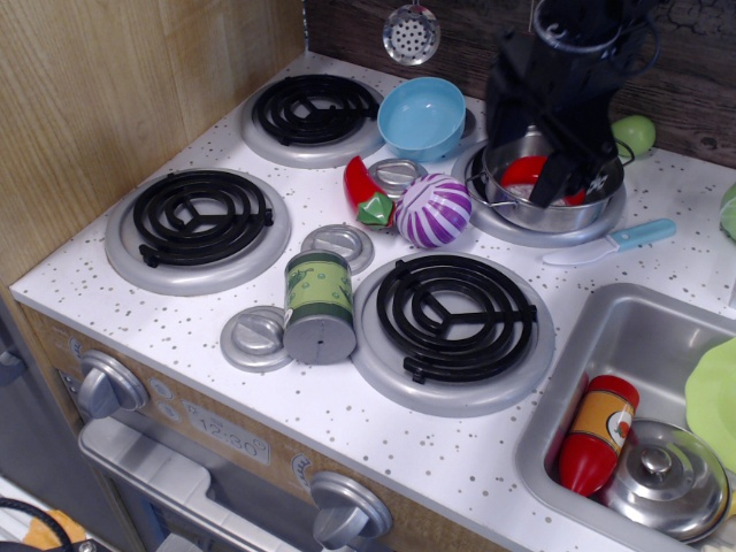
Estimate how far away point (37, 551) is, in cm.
26.3
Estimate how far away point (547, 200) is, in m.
0.394
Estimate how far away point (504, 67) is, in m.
0.395
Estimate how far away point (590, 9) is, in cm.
30.5
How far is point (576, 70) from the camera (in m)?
0.338
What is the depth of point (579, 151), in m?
0.363
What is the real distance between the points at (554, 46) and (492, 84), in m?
0.075
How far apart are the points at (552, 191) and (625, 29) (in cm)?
9.0
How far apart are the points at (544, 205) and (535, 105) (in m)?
0.061
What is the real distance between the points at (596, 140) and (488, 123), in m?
0.085
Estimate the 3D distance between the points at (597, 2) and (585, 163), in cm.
9.0
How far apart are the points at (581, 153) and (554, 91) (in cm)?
3.6
